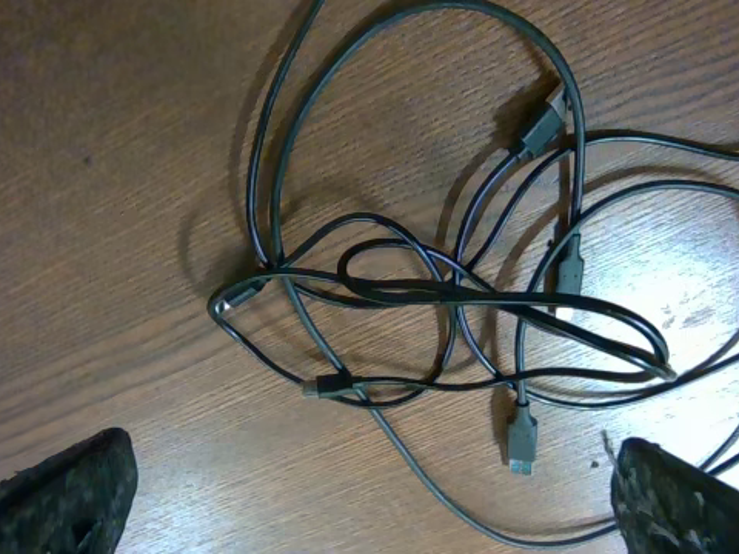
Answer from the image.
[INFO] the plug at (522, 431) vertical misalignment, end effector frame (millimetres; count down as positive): 99
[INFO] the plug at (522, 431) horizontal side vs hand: right
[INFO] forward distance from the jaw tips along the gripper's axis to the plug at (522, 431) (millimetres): 117
